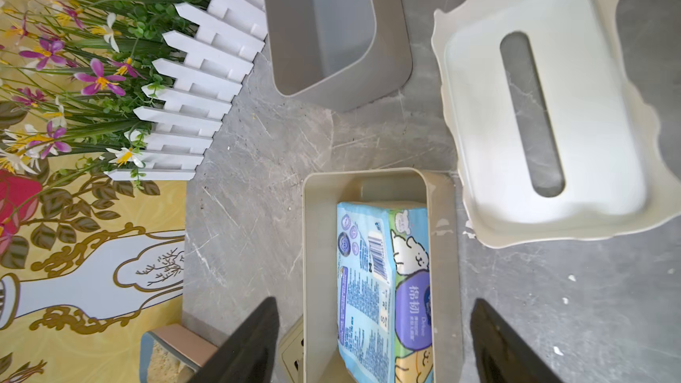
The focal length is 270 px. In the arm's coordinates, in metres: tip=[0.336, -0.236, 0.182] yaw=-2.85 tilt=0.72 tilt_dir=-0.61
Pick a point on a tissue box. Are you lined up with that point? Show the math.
Tissue box: pixel (382, 264)
Where the gripper would land if lowered vertically: (460, 233)
Error right in the image ~ -0.046 m
Error up in the image ~ -0.014 m
Image right, in the arm's axes = (cos(yaw), sin(yaw)) = (cos(-2.85), sin(-2.85)) = (-0.958, -0.287)
Image up, in the arm's axes = (-sin(yaw), cos(yaw)) = (0.287, -0.958)
Move = error right * image right + error up * image up = -0.046 * (-0.958, -0.287) + (-0.014) * (0.287, -0.958) = (0.040, 0.027) m
Goal = tip + move = (0.336, -0.236) + (0.040, 0.027) = (0.376, -0.209) m
Distance to move = sqrt(0.040**2 + 0.027**2) = 0.048 m
Lined up (within 0.02 m)? 0.048 >= 0.02, so no
